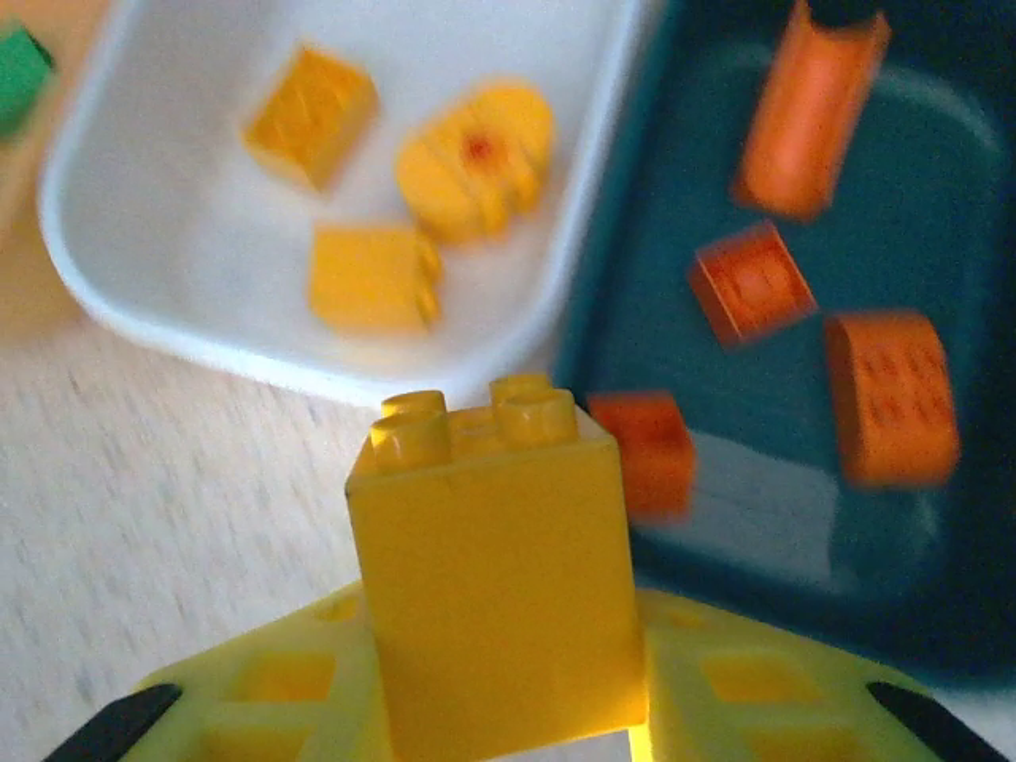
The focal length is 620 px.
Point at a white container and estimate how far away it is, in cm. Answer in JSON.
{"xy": [191, 207], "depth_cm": 23.9}
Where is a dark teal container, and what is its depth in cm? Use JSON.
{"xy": [953, 238], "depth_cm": 24.3}
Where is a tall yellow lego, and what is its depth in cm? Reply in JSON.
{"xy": [496, 564], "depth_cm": 7.1}
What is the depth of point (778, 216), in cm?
24.6
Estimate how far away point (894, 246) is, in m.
0.243
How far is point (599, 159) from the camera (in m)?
0.186
